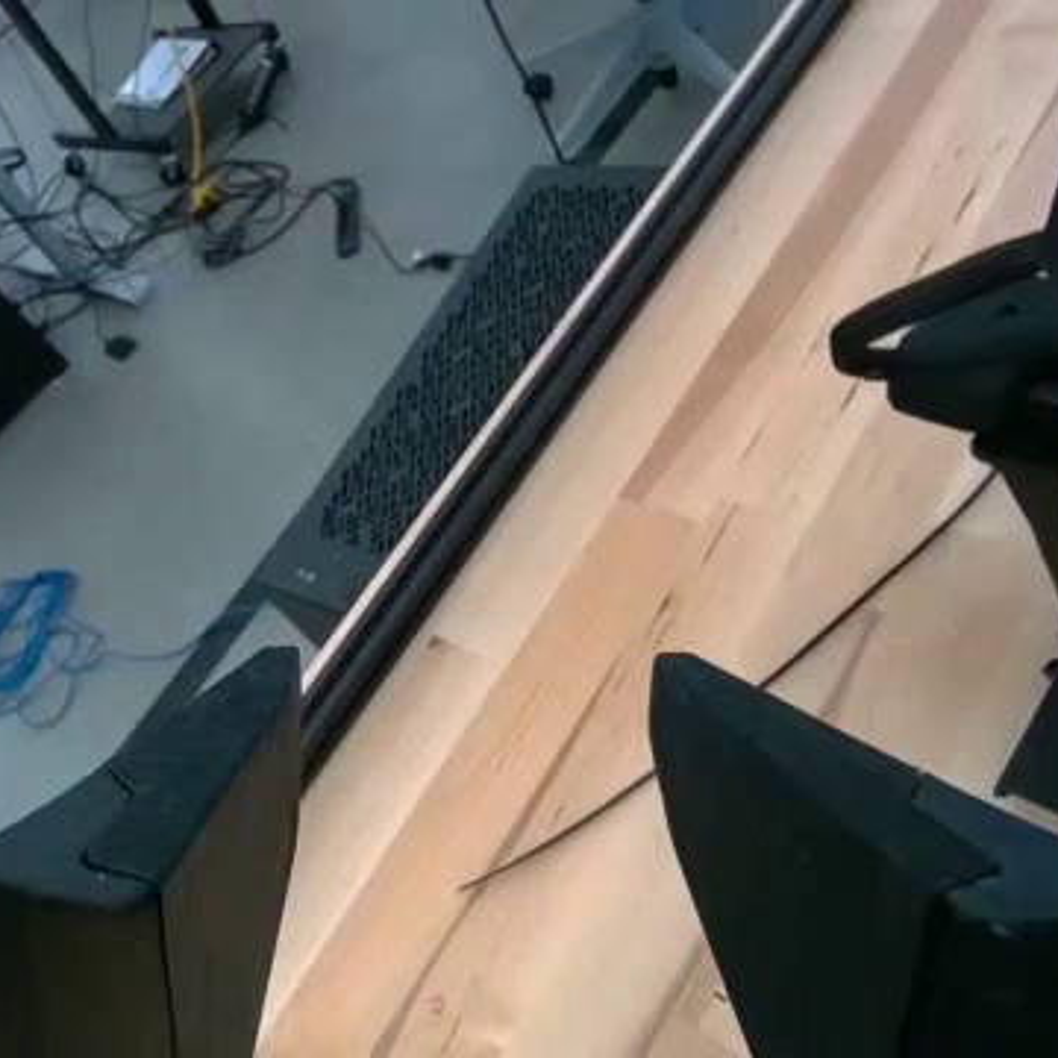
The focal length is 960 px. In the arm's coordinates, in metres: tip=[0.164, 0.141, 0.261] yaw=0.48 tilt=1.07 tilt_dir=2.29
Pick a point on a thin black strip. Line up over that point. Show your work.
Thin black strip: at (883, 583)
Where the gripper would land: below the image
Error right in the image ≈ 0.083 m
Error up in the image ≈ 0.171 m
Image right, in the arm's axes = (cos(yaw), sin(yaw)) = (cos(0.48), sin(0.48)) = (0.887, 0.462)
Image up, in the arm's axes = (-sin(yaw), cos(yaw)) = (-0.462, 0.887)
Move = error right × image right + error up × image up = 0.083 × (0.887, 0.462) + 0.171 × (-0.462, 0.887) = (-0.005, 0.190) m
Target = tip + move = (0.164, 0.141) + (-0.005, 0.190) = (0.159, 0.331) m
Length of the move = √((-0.005)² + 0.190²) = 0.190 m
Already lined up (within 0.02 m)? 0.190 ≥ 0.02, so no
